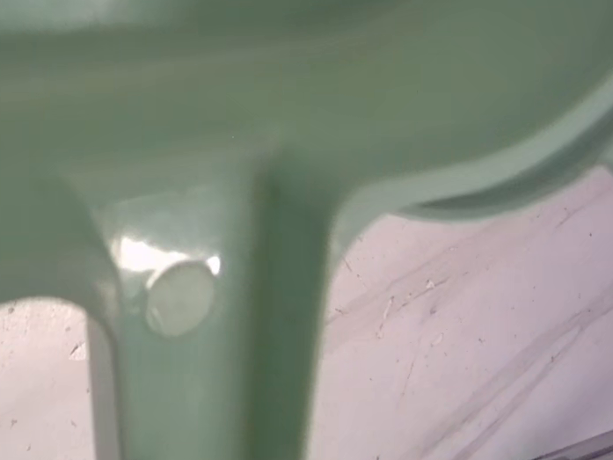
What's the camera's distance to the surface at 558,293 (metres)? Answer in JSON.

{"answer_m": 0.474}

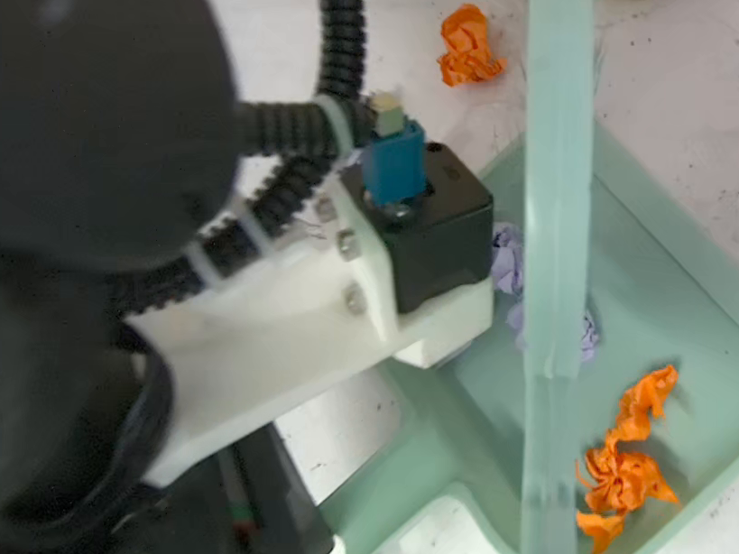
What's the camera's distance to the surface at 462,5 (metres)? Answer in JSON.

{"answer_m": 0.288}

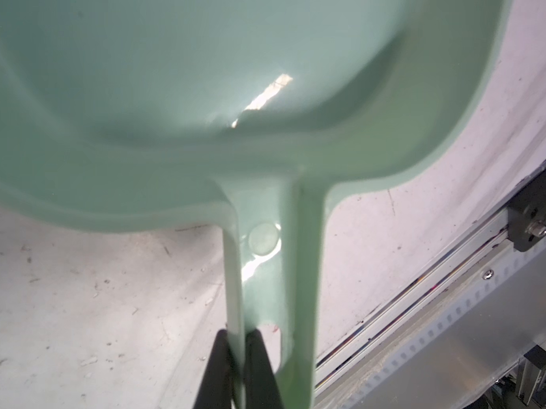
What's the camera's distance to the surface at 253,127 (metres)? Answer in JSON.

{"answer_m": 0.088}

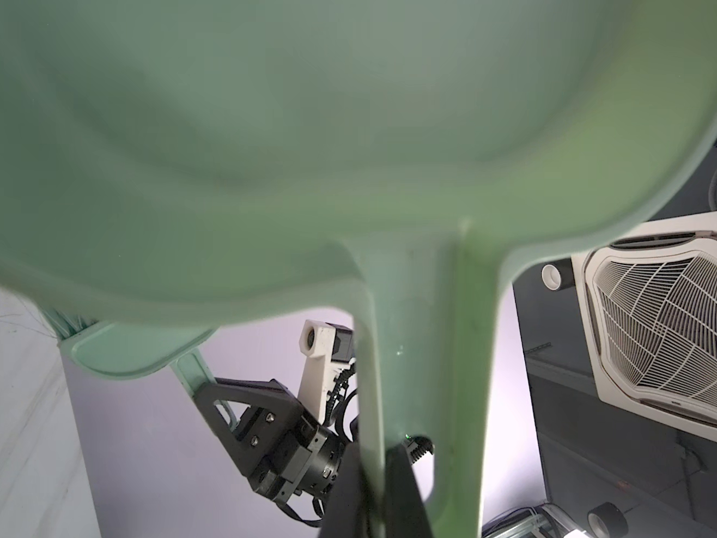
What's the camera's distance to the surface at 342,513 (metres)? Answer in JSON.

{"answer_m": 0.070}

